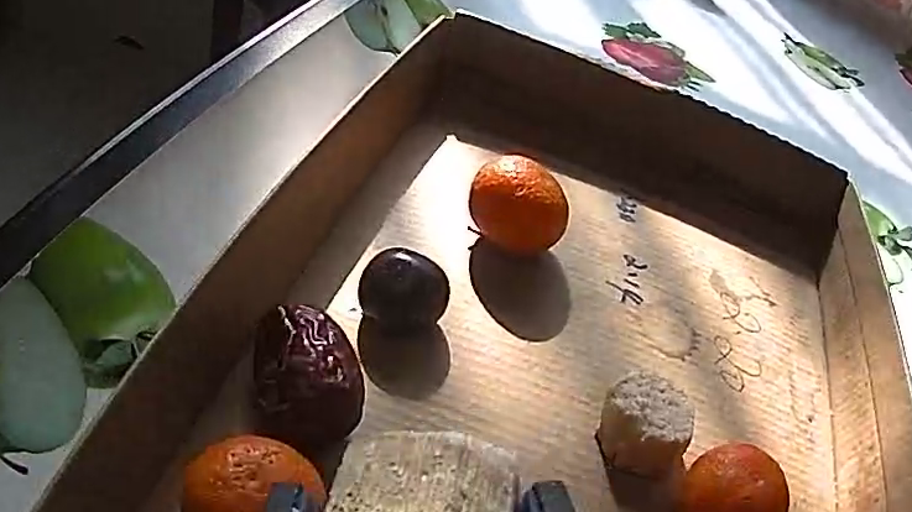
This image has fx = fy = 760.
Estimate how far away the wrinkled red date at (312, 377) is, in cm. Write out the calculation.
Real span ≈ 2.8 cm
Endpoints: (253, 377), (363, 377)
Apparent span = 363 - 253 = 110 px
Depth = focal length × real span / apparent span = 760 × 2.8 / 110 = 19.3 cm
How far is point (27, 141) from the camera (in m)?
1.44
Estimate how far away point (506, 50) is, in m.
0.33
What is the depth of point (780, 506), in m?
0.18
